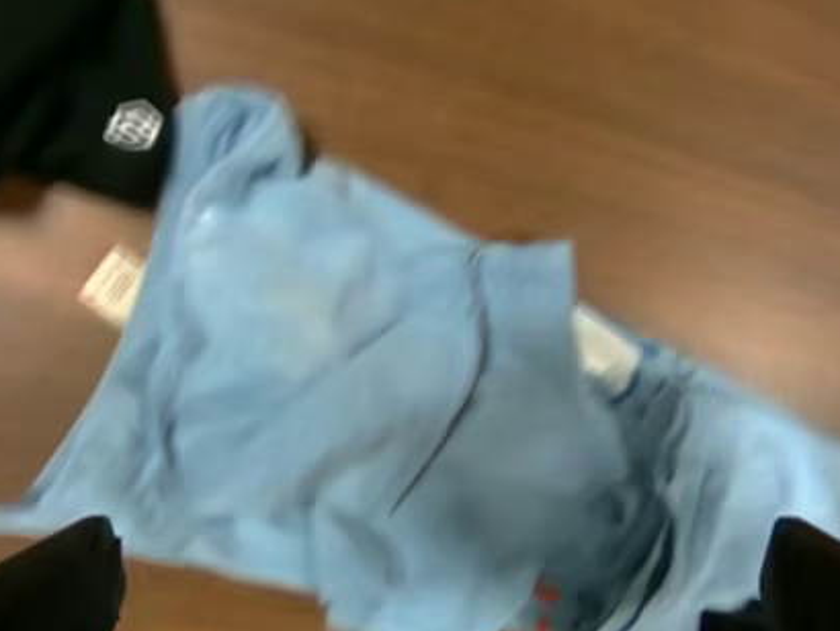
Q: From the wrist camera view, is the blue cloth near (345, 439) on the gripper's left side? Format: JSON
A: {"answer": true}
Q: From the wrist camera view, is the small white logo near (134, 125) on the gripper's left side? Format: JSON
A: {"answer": true}
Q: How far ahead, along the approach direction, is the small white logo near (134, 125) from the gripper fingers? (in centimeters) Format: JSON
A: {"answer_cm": 20.3}
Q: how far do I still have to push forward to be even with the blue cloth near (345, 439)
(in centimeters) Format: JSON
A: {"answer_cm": 17.5}
